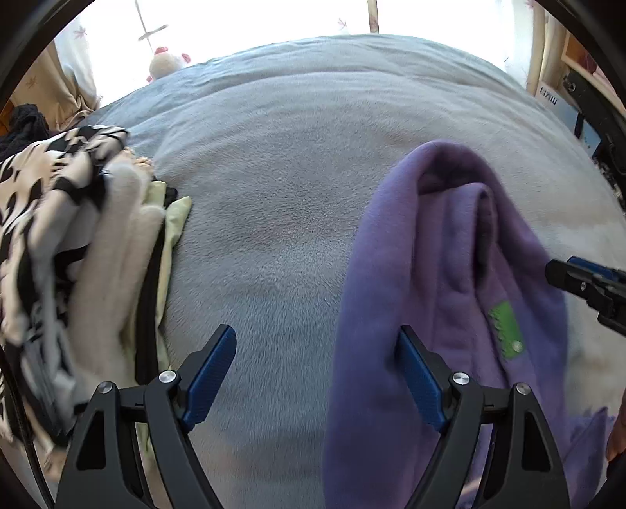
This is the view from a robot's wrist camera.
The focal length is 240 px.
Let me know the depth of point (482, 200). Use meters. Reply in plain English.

In camera coordinates, point (482, 200) has a depth of 0.112 meters.

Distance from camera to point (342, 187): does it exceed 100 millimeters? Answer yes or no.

Yes.

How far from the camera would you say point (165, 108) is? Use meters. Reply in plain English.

Point (165, 108) has a depth from the camera of 0.323 meters.

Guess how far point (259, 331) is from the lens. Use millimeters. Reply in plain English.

Along the camera's viewing axis, point (259, 331) is 154 millimeters out.

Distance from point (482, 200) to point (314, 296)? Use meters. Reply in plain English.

Straight-line distance, point (314, 296) to point (482, 200): 0.125 meters.

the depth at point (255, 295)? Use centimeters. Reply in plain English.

In this image, the depth of point (255, 295) is roughly 16.4 centimeters.

